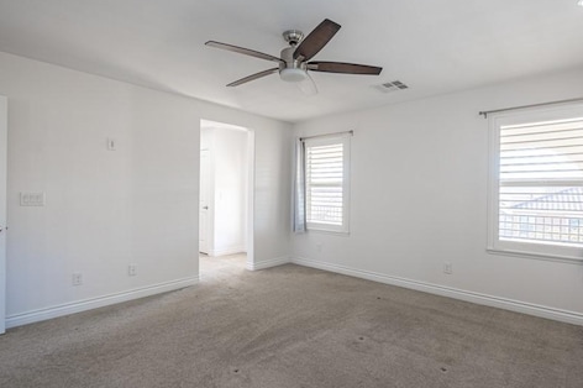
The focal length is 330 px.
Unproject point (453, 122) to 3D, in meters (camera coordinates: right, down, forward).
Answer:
(2.01, -0.88, 4.10)

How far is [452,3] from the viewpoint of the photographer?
2.21 meters

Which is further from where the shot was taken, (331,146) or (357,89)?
(331,146)

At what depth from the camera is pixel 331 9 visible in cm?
227

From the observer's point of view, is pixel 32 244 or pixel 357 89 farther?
pixel 357 89

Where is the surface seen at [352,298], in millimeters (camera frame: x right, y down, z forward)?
(750, 1276, 4057)

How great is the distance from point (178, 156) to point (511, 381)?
409 cm

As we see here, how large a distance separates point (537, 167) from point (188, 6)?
12.0 feet

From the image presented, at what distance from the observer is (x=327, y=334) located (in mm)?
3042

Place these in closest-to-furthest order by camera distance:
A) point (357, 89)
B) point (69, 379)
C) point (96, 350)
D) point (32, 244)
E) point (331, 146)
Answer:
1. point (69, 379)
2. point (96, 350)
3. point (32, 244)
4. point (357, 89)
5. point (331, 146)

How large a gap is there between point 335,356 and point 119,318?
222cm

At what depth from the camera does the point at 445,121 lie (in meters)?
4.18

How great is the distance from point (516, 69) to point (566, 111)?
661 mm

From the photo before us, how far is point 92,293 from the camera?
12.0 feet

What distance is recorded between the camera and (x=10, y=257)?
3133 millimetres

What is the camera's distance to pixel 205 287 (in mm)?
4490

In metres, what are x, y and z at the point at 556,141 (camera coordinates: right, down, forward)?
(2.74, -0.54, 3.41)

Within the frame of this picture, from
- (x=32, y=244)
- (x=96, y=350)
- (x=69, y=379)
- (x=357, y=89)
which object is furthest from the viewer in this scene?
(x=357, y=89)

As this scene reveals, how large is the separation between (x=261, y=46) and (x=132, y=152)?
2115 millimetres

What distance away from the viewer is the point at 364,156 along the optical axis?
16.3 ft

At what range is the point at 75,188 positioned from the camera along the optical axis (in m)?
3.53

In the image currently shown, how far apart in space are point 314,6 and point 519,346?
3.16 m

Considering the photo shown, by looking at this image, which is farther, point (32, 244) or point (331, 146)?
point (331, 146)
